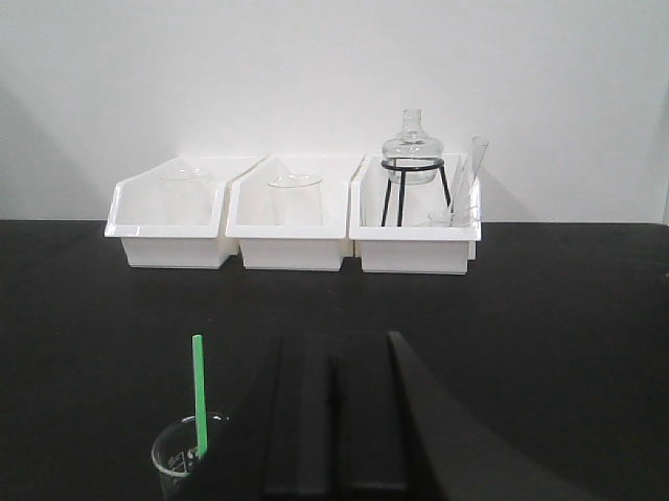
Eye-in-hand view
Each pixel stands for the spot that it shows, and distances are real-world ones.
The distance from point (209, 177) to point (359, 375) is 778 mm.
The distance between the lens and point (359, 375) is 97 mm.
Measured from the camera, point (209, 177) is 837 mm away.
